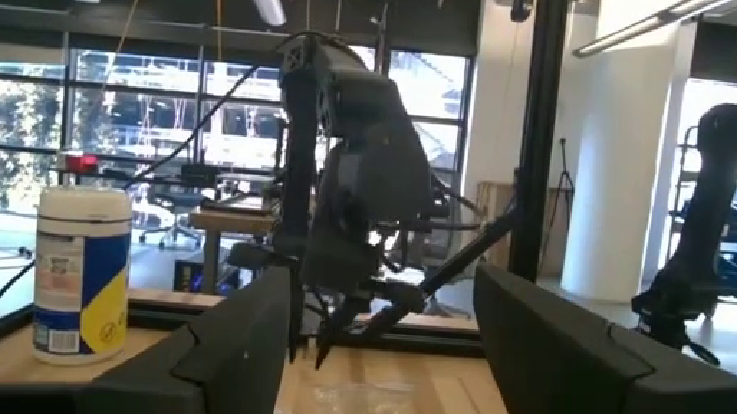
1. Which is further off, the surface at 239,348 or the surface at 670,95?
surface at 670,95
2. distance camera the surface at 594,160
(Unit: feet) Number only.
14.0
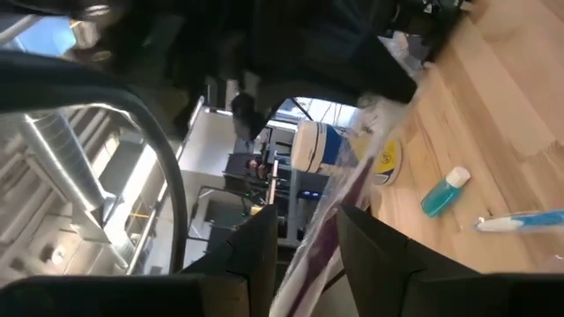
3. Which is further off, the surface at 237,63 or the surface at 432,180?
surface at 432,180
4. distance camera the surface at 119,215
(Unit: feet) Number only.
10.9
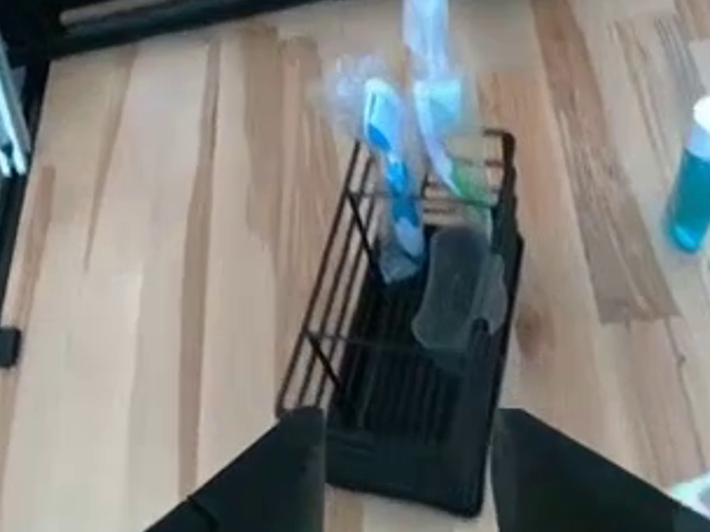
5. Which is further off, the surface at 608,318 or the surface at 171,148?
surface at 171,148
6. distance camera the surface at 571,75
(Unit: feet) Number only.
1.6
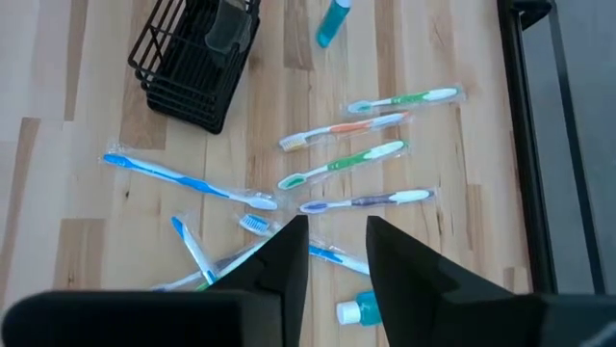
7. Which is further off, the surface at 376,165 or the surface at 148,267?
surface at 376,165
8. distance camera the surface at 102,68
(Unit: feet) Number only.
1.1
